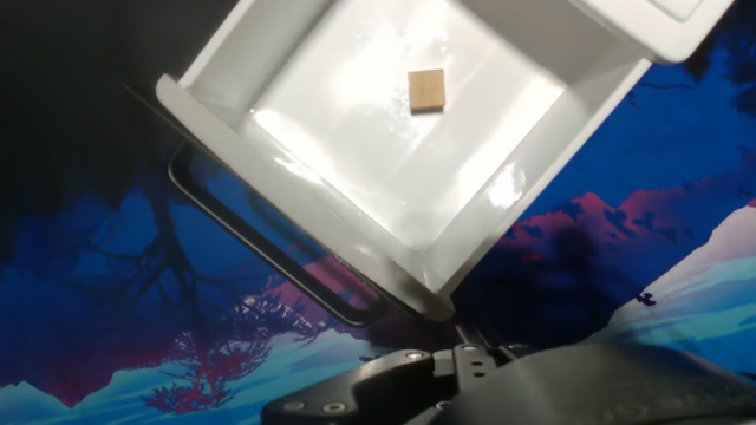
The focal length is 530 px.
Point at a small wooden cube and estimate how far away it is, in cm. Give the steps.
Location: (427, 80)
Opposite edges: (425, 71), (428, 111)
Span in the image = sqrt((428 - 425)**2 + (111 - 71)**2) = 40 px
Real span ~ 2.2 cm
Distance from the camera = focal length * real span / span in the image = 530 * 2.2 / 40 = 29.1 cm
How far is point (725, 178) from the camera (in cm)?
42.6
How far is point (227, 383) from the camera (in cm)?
44.2
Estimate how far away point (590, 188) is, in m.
0.426
